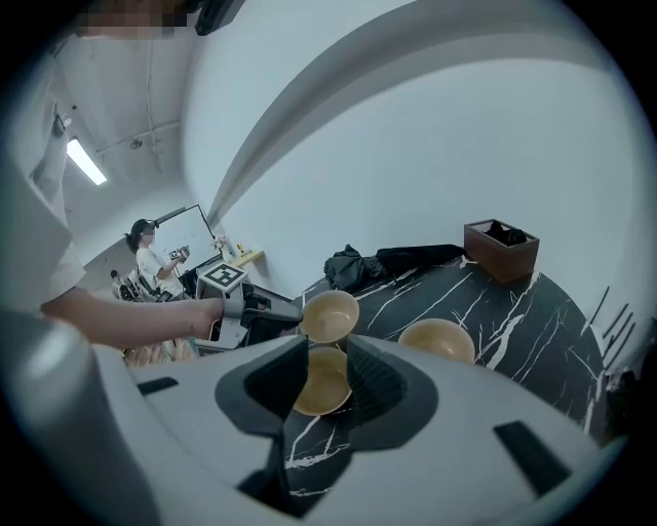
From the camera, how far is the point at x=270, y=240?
136.6cm
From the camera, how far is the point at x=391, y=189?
54.4cm
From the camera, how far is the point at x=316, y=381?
23.9cm
